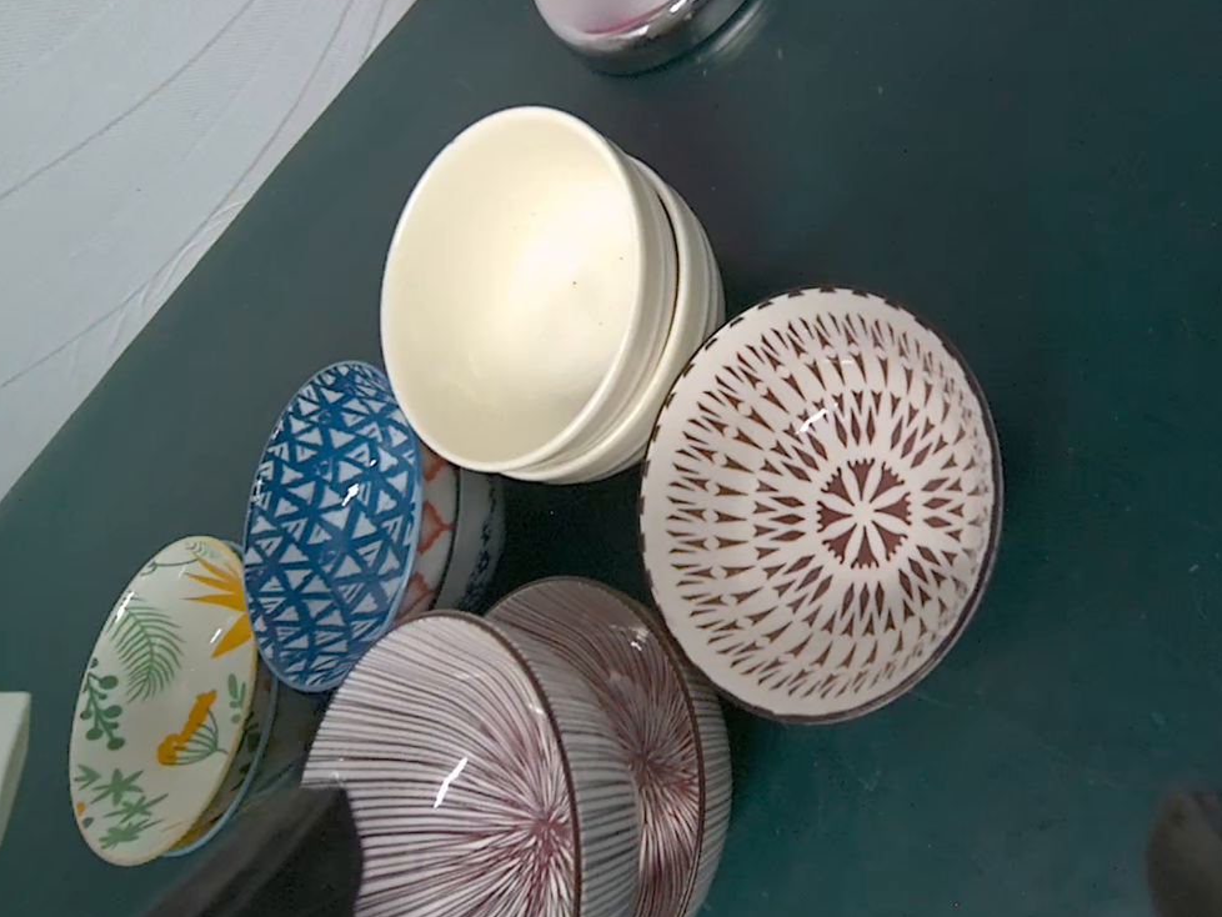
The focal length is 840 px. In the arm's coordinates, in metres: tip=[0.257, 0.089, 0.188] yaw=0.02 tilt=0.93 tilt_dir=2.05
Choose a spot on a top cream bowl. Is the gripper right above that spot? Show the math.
Top cream bowl: at (529, 269)
Going straight down, the gripper lands at: (1052, 752)
Offset right in the picture ≈ -0.164 m
Offset up in the picture ≈ 0.159 m
Picture right, in the arm's axes = (cos(yaw), sin(yaw)) = (cos(0.02), sin(0.02)) = (1.000, 0.020)
Picture up, in the arm's axes = (-sin(yaw), cos(yaw)) = (-0.020, 1.000)
Move = offset right · picture right + offset up · picture up = -0.164 · (1.000, 0.020) + 0.159 · (-0.020, 1.000) = (-0.167, 0.156) m
Target = tip + move = (0.257, 0.089) + (-0.167, 0.156) = (0.090, 0.245) m
Length of the move = √((-0.167)² + 0.156²) = 0.229 m
Lined up (within 0.02 m)? 0.229 ≥ 0.02, so no
